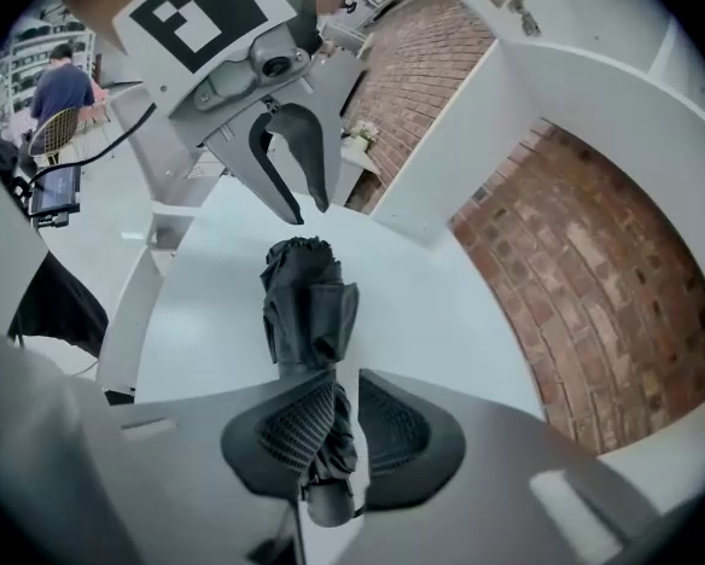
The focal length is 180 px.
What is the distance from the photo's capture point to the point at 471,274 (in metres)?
0.42

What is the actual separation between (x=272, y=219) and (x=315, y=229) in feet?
0.27

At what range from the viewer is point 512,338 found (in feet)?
1.05

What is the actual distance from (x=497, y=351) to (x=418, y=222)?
0.38 metres

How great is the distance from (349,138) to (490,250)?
1.21 m

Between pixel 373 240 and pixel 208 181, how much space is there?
0.87m

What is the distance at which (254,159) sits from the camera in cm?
10.8

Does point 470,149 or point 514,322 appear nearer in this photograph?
point 470,149

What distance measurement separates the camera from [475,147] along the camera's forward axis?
0.32m

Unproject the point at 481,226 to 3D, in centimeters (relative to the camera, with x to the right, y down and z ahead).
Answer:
(38.5, -16.7, 47.0)

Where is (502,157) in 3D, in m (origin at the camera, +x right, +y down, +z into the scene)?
(0.386, -0.318, 0.334)

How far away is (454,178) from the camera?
0.38 metres

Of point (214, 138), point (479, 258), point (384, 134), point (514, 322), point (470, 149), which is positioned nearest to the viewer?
point (214, 138)

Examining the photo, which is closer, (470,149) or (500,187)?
(470,149)

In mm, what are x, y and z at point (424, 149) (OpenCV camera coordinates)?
(150, -276, 316)

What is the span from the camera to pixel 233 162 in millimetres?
101

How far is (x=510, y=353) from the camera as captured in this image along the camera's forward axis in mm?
309

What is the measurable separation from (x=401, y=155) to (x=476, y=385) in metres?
0.99

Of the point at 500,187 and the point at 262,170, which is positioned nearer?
the point at 262,170

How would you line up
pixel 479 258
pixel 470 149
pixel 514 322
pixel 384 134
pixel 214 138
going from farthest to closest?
pixel 384 134 > pixel 479 258 > pixel 514 322 > pixel 470 149 > pixel 214 138

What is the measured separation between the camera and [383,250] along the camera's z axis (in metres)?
0.40

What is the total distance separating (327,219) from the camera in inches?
14.68

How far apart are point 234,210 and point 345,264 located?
222 millimetres
